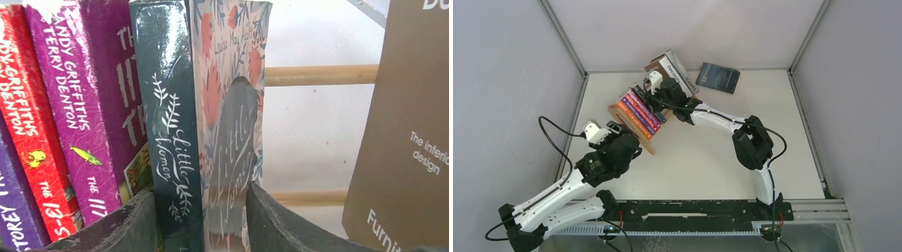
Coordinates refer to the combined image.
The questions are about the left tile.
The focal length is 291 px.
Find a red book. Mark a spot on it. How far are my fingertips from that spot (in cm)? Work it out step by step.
Where the fingertips would meet: at (203, 188), depth: about 14.9 cm
Red book: at (19, 108), depth: about 10.2 cm
Forward = object depth - fingertip depth = 10.2 - 14.9 = -4.7 cm
Right of the fingertips: about -6.5 cm
Down from the fingertips: about -3.3 cm
Distance = sqrt(forward^2 + right^2 + down^2) = sqrt((-4.7)^2 + (-6.5)^2 + (-3.3)^2) = 8.7 cm
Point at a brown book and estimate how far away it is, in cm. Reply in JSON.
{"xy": [429, 129], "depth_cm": 15.9}
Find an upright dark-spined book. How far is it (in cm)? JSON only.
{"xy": [169, 129], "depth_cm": 10.6}
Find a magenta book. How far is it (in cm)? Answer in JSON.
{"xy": [91, 95], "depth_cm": 9.8}
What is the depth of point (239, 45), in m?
0.151
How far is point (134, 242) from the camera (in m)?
0.093
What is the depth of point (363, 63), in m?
0.369
